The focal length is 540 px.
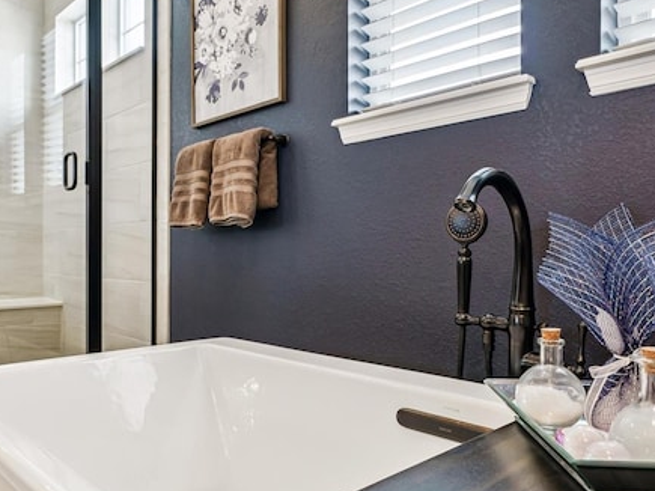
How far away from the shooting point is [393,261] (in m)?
1.62

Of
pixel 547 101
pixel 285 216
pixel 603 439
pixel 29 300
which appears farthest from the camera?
pixel 29 300

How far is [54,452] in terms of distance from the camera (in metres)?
1.33

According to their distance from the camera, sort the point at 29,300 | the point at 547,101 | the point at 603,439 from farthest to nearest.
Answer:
the point at 29,300 > the point at 547,101 > the point at 603,439

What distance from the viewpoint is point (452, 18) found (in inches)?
59.5

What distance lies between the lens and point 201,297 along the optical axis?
239cm

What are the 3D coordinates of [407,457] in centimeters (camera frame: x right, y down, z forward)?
(18, 48, 122)

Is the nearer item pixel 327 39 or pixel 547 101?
pixel 547 101

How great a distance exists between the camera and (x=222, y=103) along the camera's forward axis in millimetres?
2235

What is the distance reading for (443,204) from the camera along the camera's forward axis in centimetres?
152

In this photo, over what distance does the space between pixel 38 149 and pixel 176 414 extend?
2.08 metres

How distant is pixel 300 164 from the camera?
1.93m

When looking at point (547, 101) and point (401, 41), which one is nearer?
point (547, 101)

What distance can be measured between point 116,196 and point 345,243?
4.88 feet

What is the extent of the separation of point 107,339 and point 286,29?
1739mm

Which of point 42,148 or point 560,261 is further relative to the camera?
point 42,148

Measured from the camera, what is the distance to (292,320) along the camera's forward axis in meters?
1.94

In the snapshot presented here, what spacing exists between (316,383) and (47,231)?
215 cm

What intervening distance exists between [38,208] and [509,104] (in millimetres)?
2605

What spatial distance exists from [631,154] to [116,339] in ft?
7.81

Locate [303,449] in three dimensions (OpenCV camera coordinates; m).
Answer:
(-0.07, 0.55, 1.43)

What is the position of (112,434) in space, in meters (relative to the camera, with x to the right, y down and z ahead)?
(-0.60, 0.53, 1.46)

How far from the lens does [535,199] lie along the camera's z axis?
1337mm
